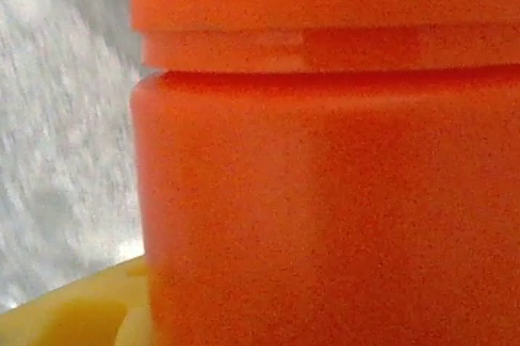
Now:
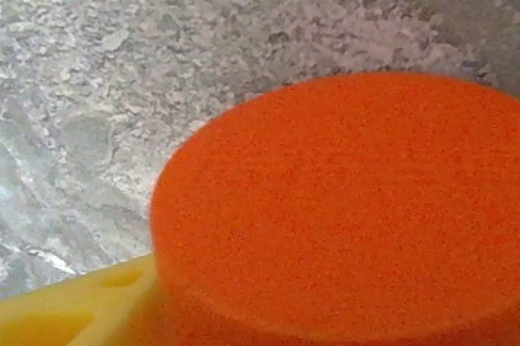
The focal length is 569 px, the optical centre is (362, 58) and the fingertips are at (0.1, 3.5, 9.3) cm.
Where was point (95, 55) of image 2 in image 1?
[62, 148]
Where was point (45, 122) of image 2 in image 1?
[20, 195]
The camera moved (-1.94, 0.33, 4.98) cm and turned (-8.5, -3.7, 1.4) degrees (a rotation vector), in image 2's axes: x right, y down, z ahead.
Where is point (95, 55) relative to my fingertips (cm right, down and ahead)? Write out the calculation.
Same point in image 1: (62, 148)
Lens distortion: small, but the shift is too small to rely on once the turn is undone
Depth ~ 9.9 cm
Right of the camera = (x - centre x) * depth / focal length = (95 - 362) * 9.9 / 569 = -4.6 cm
Down from the camera = (y - centre y) * depth / focal length = (55 - 58) * 9.9 / 569 = -0.1 cm
From the fingertips = (right, down, depth) - fingertips = (-4.6, -0.1, 9.9) - (0.1, 3.5, 9.3) = (-4.7, -3.6, 0.6) cm
Between the fingers? no
